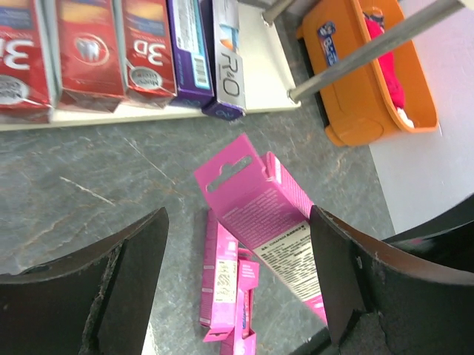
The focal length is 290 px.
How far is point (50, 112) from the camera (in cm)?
25.9
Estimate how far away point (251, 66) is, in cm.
48.2
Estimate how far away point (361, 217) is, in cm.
70.3
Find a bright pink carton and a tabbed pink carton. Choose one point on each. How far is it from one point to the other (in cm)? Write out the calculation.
Bright pink carton: pixel (261, 203), depth ≈ 14.4 cm
Tabbed pink carton: pixel (241, 343), depth ≈ 38.3 cm
Gap in the image plane ≈ 20.7 cm
Depth gap = 38.3 - 14.4 = 23.9 cm
Straight-line distance = √(gap in the image plane² + depth gap²) = √(20.7² + 23.9²) = 31.6 cm
